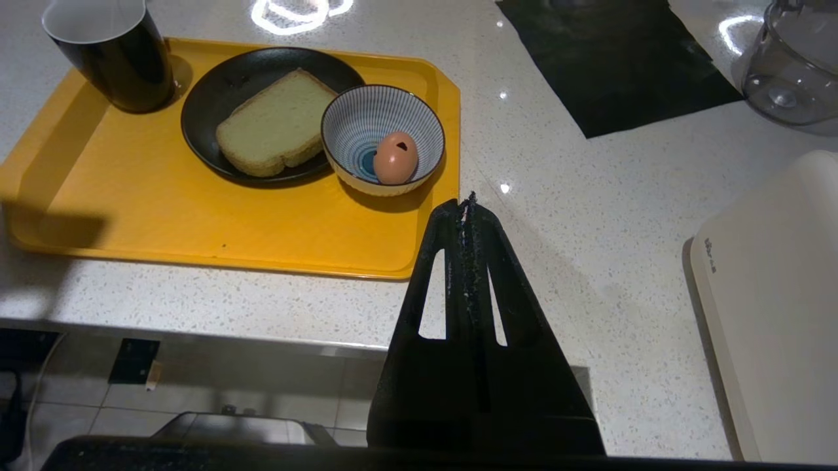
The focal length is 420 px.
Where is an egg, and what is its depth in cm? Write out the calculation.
Position in the image: (396, 157)
Endpoints: (396, 132), (396, 184)
Size in the image = 184 - 132 = 52 px
Actual size ~ 4.6 cm
Distance = focal length * actual size / size in the image = 420 * 4.6 / 52 = 37.2 cm
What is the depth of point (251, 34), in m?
0.518
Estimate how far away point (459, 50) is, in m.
0.532
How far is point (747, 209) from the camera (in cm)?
32.5
